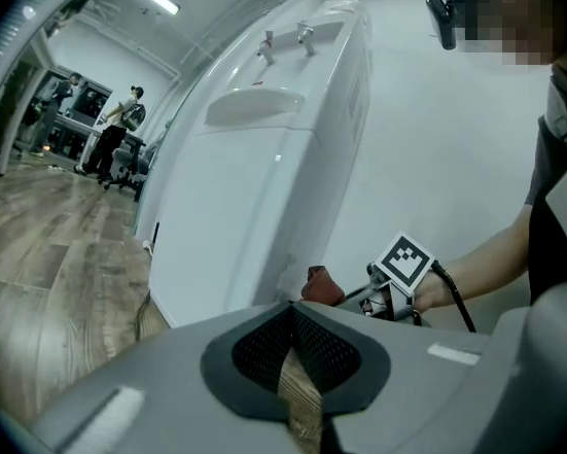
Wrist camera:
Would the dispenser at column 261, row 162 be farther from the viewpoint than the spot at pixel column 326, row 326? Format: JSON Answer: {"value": true}
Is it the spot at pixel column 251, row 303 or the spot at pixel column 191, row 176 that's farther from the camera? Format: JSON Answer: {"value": "spot at pixel column 191, row 176"}
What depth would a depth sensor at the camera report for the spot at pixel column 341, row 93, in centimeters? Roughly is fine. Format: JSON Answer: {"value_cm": 21}
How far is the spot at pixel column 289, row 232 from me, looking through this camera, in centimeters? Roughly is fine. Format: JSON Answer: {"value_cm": 20}
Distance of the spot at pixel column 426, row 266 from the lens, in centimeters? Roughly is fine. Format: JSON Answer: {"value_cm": 16}
